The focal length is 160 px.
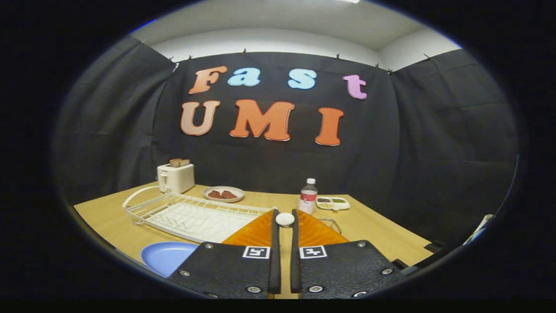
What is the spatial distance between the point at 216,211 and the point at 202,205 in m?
0.08

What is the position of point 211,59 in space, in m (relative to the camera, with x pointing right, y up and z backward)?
(-0.475, 0.783, -0.864)

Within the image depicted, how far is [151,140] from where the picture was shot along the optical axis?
2.914 feet

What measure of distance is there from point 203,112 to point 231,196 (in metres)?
0.61

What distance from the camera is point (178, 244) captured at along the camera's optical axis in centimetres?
26.0

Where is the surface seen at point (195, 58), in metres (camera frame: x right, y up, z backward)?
(-0.627, 0.842, -0.867)

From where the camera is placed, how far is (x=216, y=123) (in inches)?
34.85

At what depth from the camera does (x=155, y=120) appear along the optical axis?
891mm

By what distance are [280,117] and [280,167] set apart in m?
0.32

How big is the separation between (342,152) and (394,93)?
24.95 inches

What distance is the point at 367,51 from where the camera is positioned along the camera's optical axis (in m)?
0.93

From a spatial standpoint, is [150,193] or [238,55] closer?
[150,193]

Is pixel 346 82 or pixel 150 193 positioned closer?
pixel 150 193

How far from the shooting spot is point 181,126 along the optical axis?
900 millimetres

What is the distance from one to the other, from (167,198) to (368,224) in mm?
803

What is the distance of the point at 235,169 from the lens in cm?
89.5

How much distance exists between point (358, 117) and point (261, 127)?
584 millimetres

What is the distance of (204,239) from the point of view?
13.38 inches

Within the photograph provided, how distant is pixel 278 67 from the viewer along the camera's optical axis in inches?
33.50

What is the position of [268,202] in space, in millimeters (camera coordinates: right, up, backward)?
(-46, -246, -724)

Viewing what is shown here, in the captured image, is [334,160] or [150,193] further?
[334,160]
